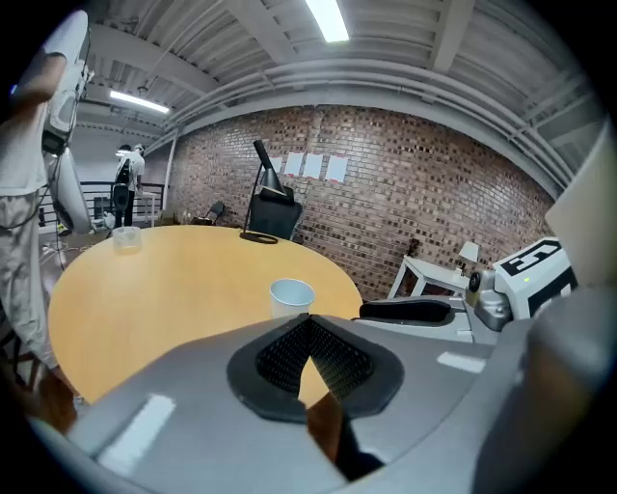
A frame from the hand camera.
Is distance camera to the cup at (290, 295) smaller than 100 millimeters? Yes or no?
no
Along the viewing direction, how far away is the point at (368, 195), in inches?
Roughly 59.3 inches from the viewpoint.
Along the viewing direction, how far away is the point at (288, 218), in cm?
141.7 centimeters or so.
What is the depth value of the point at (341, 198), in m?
The depth is 1.612 meters.
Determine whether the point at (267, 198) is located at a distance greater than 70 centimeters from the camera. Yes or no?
yes
